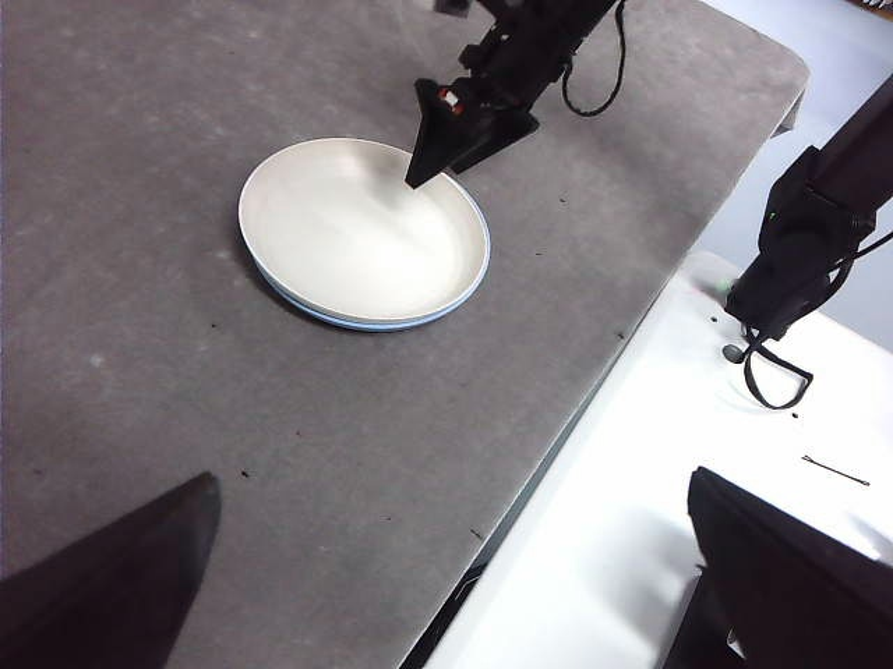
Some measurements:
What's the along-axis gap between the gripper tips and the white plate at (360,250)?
0.421 meters

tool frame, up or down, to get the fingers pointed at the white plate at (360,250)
down

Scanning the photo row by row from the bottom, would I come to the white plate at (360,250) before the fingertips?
no

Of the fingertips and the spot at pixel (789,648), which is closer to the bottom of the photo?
the spot at pixel (789,648)

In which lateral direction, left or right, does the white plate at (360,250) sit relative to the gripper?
left

